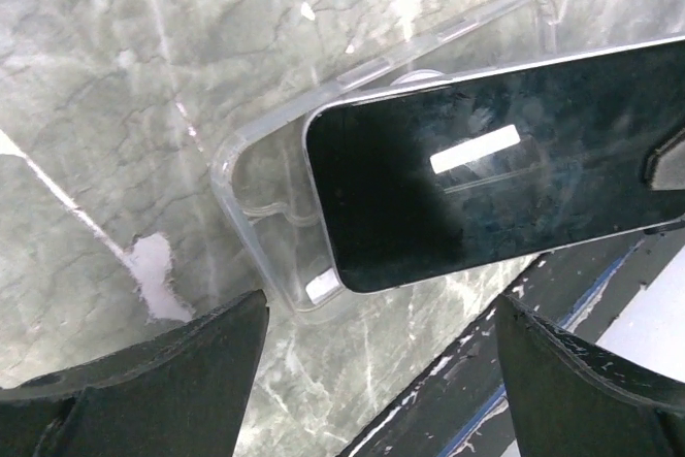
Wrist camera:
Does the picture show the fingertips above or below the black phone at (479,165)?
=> In the picture, the fingertips are below the black phone at (479,165).
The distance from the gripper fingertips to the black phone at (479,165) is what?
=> The black phone lies roughly 6 centimetres from the fingertips.
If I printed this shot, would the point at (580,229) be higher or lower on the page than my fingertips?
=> The point at (580,229) is higher in the shot.
